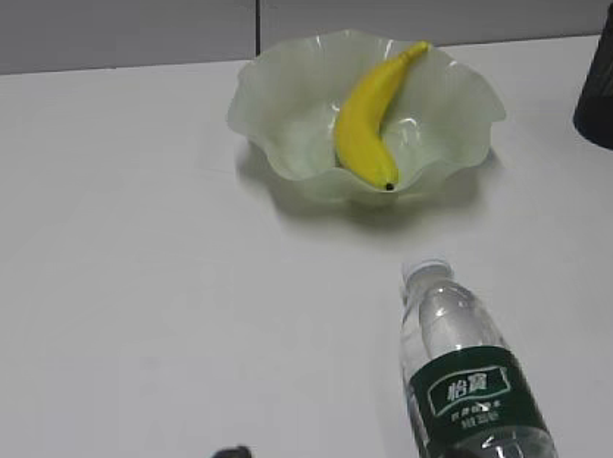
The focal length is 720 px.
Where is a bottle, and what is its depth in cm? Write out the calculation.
Pixel: (475, 400)
Endpoints: (407, 412), (523, 374)
Span in pixels = √((523 − 407)² + (412 − 374)²) = 122 px
True span ≈ 6.8 cm
Distance = focal length × true span / span in pixels = 720 × 6.8 / 122 = 40.1 cm
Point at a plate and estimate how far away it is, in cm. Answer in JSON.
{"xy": [285, 128], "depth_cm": 60.4}
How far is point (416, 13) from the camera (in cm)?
71.2
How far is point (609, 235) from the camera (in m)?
0.547
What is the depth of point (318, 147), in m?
0.605
